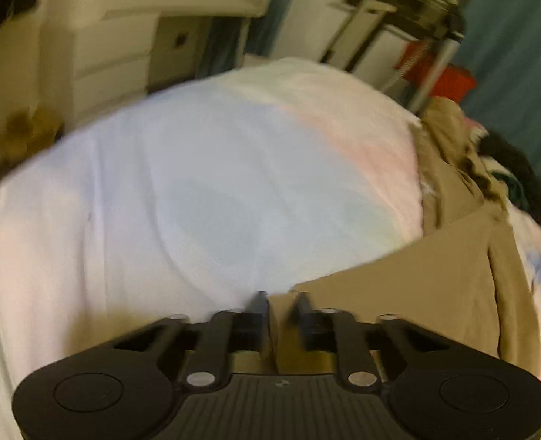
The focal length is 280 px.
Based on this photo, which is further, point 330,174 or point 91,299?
point 330,174

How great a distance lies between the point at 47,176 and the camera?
0.159m

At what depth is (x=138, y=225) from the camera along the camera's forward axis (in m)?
0.168

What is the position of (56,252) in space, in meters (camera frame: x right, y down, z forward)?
(-0.133, 0.018, 0.134)

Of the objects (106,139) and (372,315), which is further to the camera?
(106,139)

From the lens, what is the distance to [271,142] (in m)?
0.274

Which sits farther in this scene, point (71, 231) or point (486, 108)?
point (486, 108)

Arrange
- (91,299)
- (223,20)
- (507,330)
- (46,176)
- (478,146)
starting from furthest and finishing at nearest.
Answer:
(223,20) > (478,146) > (507,330) > (46,176) > (91,299)

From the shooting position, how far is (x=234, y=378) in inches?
2.38

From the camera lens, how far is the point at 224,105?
0.295 meters

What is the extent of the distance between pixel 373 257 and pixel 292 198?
0.271ft

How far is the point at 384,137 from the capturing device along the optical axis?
0.398 metres

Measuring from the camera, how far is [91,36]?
0.610m

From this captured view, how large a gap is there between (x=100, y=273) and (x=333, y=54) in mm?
1381

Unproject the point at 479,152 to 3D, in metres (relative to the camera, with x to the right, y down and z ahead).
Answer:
(0.942, -0.326, 0.984)

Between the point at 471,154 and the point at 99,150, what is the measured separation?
49.5 cm

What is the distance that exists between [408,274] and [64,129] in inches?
47.06

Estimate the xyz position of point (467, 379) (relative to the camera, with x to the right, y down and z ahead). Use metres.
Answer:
(0.049, 0.039, 0.048)

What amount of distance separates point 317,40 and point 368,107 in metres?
1.393

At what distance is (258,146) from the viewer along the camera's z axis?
263 millimetres

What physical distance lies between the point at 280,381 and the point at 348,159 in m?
0.284

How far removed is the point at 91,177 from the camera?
17.6 cm

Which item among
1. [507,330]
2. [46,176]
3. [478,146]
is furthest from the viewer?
[478,146]
